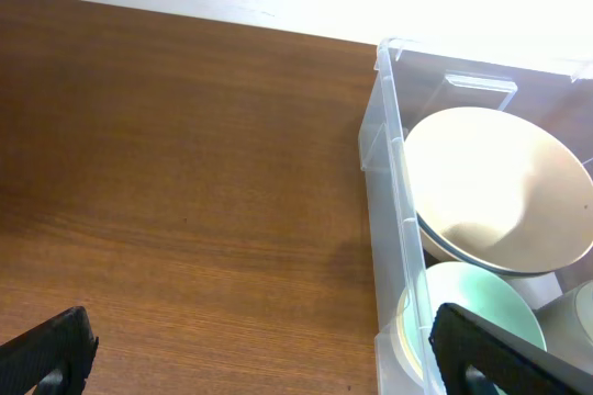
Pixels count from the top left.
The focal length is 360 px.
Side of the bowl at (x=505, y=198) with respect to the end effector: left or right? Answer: Right.
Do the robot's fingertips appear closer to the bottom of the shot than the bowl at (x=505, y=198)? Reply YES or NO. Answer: YES.
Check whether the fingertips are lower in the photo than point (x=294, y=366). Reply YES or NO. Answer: NO.
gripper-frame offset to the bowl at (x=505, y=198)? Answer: Right by 0.292 m, down by 0.117 m, forward by 0.319 m.
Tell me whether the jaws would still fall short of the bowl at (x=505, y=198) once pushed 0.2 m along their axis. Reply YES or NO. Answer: YES.
